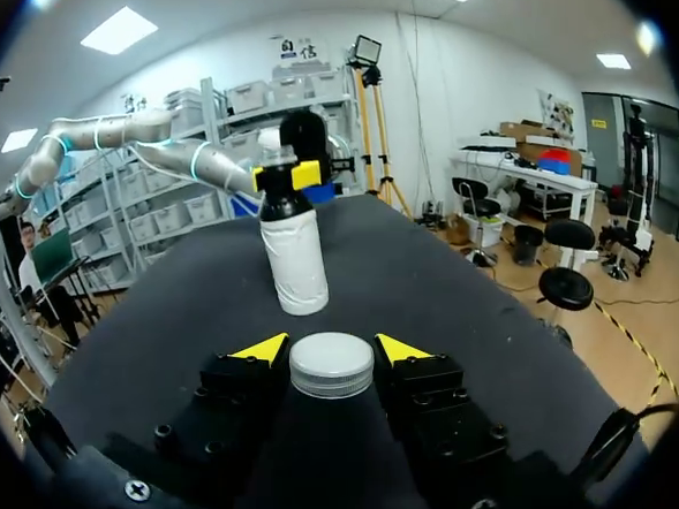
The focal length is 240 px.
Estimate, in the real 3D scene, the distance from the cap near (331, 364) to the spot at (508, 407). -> 0.5ft.
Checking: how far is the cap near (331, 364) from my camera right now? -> 0.3ft.
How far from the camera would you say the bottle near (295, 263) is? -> 0.9ft.
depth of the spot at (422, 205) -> 8.4ft.
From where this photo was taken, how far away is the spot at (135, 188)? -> 5.5ft.
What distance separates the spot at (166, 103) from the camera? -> 4.4ft.
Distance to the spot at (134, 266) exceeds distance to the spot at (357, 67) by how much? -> 1.6ft.
